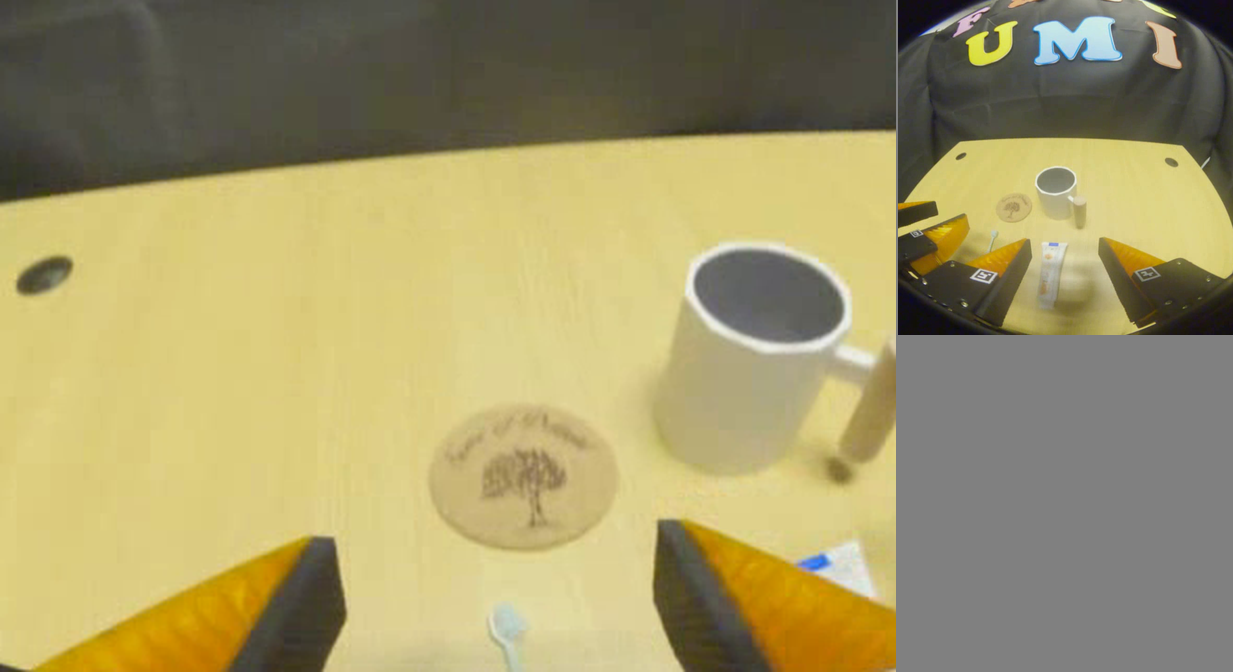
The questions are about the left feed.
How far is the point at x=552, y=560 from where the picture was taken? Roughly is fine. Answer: 32 cm, roughly.
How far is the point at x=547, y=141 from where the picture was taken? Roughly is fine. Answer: 72 cm, roughly.
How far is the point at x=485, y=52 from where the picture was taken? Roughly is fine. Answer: 66 cm, roughly.
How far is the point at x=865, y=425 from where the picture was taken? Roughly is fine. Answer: 29 cm, roughly.
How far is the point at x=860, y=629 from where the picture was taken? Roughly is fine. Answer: 9 cm, roughly.
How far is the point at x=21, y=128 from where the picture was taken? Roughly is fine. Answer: 68 cm, roughly.
